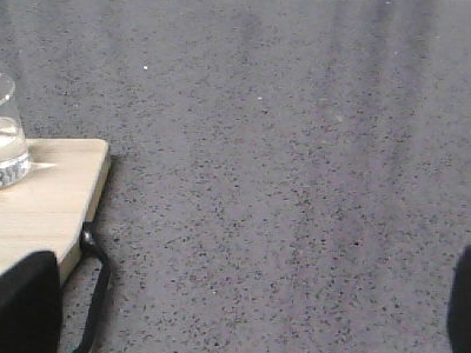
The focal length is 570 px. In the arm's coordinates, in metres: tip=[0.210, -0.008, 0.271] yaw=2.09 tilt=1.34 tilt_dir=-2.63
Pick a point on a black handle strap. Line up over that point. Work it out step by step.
Black handle strap: pixel (92, 250)
Spot straight below the gripper: below the image
Error right in the image ≈ -0.093 m
Error up in the image ≈ 0.161 m
Image right, in the arm's axes = (cos(yaw), sin(yaw)) = (cos(2.09), sin(2.09)) = (-0.496, 0.868)
Image up, in the arm's axes = (-sin(yaw), cos(yaw)) = (-0.868, -0.496)
Move = error right × image right + error up × image up = -0.093 × (-0.496, 0.868) + 0.161 × (-0.868, -0.496) = (-0.094, -0.161) m
Goal = tip + move = (0.210, -0.008) + (-0.094, -0.161) = (0.116, -0.169) m
Length of the move = √((-0.094)² + (-0.161)²) = 0.186 m
Lined up to begin with (within 0.02 m)? 0.186 ≥ 0.02, so no
